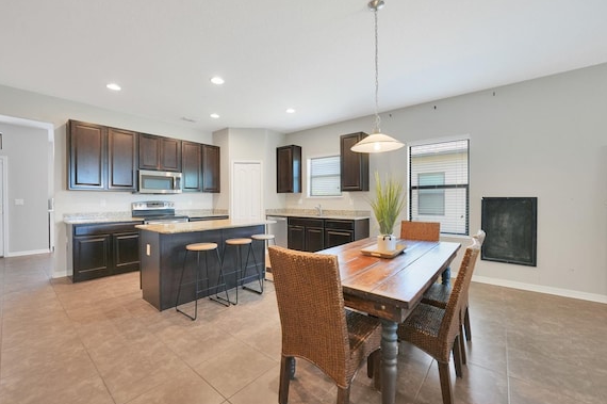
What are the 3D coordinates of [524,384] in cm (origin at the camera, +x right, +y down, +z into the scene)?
(149, 123, 177)

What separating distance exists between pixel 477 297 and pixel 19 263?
767 centimetres

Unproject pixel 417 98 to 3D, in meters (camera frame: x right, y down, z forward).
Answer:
(1.79, -1.61, 4.13)

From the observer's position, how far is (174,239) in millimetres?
2973

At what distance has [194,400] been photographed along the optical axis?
5.37 feet

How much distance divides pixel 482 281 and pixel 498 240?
0.65 m

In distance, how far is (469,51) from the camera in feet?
9.29

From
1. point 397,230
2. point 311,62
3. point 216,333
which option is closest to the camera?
point 216,333

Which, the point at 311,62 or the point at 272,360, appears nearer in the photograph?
the point at 272,360

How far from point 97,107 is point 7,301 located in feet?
10.1

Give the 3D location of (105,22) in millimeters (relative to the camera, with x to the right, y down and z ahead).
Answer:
(-1755, -1587, 2341)

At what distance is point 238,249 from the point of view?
12.0 feet

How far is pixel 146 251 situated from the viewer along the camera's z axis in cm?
316

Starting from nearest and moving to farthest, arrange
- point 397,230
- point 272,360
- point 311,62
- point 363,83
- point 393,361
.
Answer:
point 393,361, point 272,360, point 311,62, point 363,83, point 397,230

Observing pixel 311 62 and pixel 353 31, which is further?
pixel 311 62

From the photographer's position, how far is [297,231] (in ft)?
17.9

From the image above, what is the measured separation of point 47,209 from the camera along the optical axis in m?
5.93

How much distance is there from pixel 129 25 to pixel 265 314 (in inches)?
121

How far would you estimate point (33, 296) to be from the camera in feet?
10.8

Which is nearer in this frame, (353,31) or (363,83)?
(353,31)

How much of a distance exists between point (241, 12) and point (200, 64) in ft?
3.59

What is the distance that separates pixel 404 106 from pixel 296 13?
2.82 m

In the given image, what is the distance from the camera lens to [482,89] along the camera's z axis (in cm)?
380
